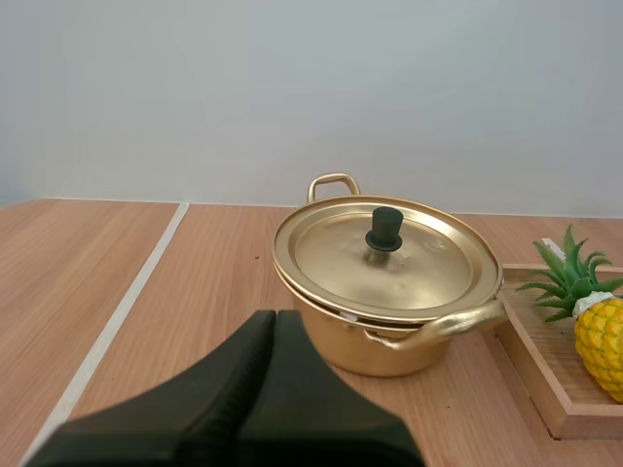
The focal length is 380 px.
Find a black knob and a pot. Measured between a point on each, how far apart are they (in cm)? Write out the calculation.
Black knob: pixel (384, 238), depth ~ 27.8 cm
Pot: pixel (387, 277), depth ~ 25.5 cm
Difference in the image plane ~ 2.6 cm
Depth difference = 27.8 - 25.5 = 2.3 cm
Total distance = sqrt(difference in the image plane**2 + depth difference**2) = sqrt(2.6**2 + 2.3**2) = 3.5 cm
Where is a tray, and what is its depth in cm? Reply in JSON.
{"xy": [576, 409], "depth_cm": 23.0}
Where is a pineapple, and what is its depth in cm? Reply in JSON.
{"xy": [574, 291], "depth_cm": 28.5}
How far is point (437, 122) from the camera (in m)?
0.440
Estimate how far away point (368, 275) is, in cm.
25.7
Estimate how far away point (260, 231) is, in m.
0.441
